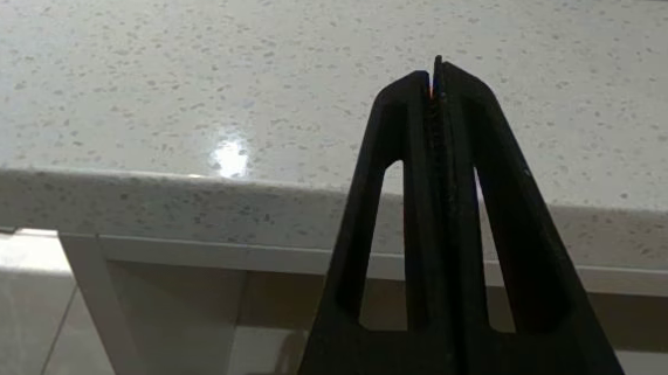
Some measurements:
The depth of the surface at (170, 92) is 336 mm.
Between the surface at (624, 26) and the surface at (104, 220), the lens is nearest to the surface at (104, 220).
Of the surface at (71, 374) and the surface at (164, 57), the shallower in depth is the surface at (164, 57).
